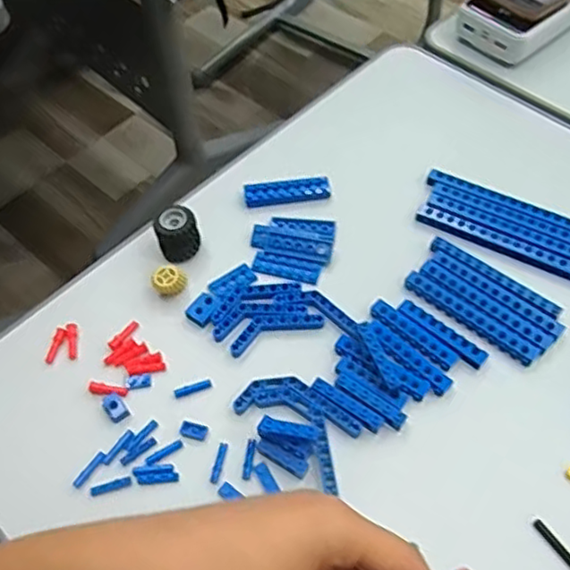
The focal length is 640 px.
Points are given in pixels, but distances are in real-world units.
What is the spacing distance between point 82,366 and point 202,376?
3.15 inches

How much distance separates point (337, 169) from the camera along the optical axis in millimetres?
494

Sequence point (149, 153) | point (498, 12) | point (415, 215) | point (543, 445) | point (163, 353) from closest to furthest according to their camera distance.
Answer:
point (543, 445) → point (163, 353) → point (415, 215) → point (498, 12) → point (149, 153)

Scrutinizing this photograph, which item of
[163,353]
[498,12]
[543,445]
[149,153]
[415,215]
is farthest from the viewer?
[149,153]

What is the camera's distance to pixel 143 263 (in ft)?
1.49

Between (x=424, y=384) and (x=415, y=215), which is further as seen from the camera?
(x=415, y=215)

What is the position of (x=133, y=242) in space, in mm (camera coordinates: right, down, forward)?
(-109, -30, 465)

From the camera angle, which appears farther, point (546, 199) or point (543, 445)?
point (546, 199)

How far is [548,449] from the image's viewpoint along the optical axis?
0.37 meters

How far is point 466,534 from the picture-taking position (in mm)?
348

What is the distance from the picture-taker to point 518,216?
0.46 meters

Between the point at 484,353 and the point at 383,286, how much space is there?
0.08 meters

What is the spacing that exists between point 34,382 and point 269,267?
0.17 m

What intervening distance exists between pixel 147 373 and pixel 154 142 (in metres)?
1.14

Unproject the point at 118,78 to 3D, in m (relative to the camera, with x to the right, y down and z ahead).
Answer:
(-0.297, -0.368, 1.151)

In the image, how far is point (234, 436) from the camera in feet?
1.26

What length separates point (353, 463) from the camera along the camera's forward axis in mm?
368

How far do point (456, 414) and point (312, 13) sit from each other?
1.56 meters

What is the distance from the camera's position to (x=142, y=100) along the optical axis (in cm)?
113.9

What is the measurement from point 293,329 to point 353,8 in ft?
4.62

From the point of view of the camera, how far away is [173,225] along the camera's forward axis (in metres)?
0.44

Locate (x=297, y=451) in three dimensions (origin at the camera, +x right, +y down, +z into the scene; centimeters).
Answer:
(0.7, 9.7, 37.2)

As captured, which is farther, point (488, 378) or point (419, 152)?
point (419, 152)
